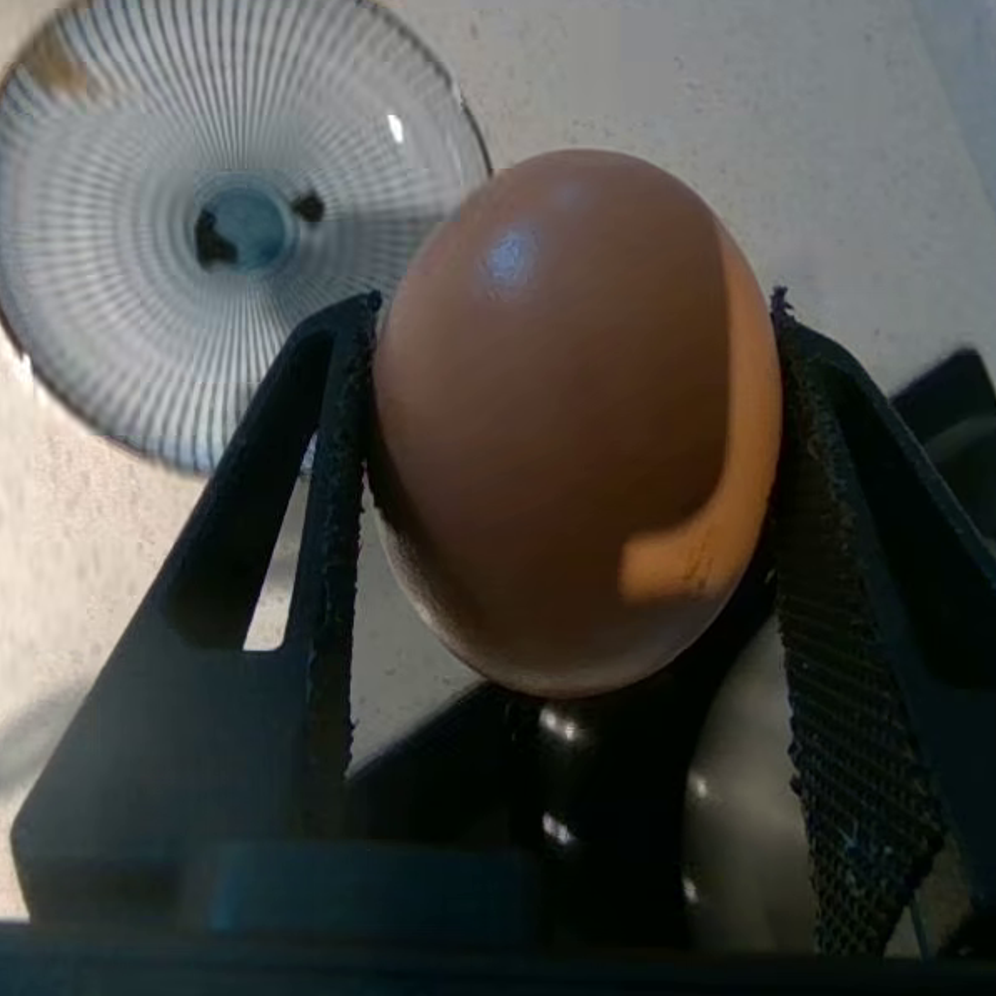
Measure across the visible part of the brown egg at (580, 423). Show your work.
Real size ≈ 4.0 cm
Edges: (378, 420), (780, 427)
Apparent size = sqrt((780 - 378)^2 + (427 - 420)^2) = 402 px
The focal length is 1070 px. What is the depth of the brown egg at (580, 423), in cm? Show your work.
Distance from the camera = focal length * real size / apparent size = 1070 * 4.0 / 402 = 10.6 cm
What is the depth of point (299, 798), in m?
0.074
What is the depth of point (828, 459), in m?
0.101
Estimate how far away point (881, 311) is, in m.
0.516
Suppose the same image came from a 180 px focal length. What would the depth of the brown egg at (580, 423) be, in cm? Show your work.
Distance from the camera = focal length * real size / apparent size = 180 * 4.0 / 402 = 1.8 cm
